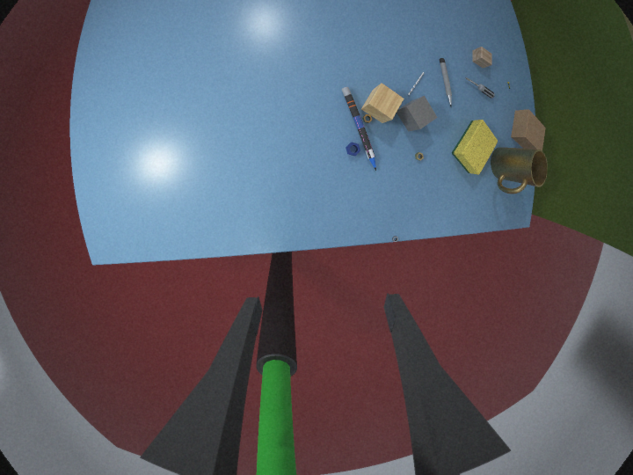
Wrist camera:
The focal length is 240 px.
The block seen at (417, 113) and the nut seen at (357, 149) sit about 4.4 inches from each other.
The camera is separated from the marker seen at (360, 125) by 13.0 inches.
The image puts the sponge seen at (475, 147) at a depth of 13.2 inches.
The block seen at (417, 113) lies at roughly 11.9 inches from the camera.
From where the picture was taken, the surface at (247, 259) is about 47.0 inches away.
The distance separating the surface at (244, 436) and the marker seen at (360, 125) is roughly 111.8 inches.
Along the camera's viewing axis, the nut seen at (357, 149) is 13.5 inches out.
